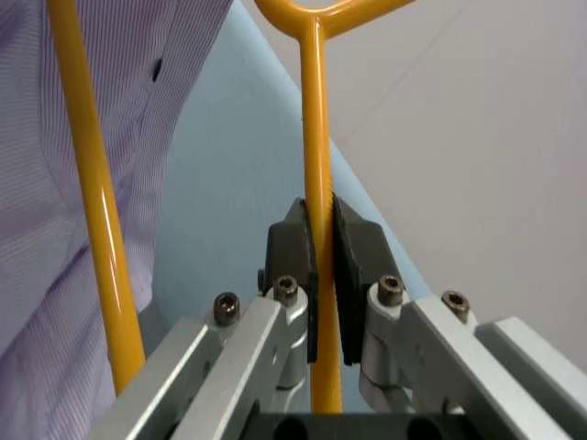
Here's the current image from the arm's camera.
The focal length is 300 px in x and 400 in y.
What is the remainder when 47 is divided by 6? The remainder is 5, since 6 times 7 is 42.
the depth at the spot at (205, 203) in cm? Approx. 52.8 cm.
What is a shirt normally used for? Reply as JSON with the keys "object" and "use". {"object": "shirt", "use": "worn to cover the upper body"}
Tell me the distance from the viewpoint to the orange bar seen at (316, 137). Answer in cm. Approx. 12.5 cm.
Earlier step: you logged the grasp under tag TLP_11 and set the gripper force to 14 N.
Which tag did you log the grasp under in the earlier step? TLP_11
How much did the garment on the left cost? Can't tell from a photo.
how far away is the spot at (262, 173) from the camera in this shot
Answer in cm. Approx. 51.7 cm.
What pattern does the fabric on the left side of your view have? The fabric has thin, closely spaced stripes.
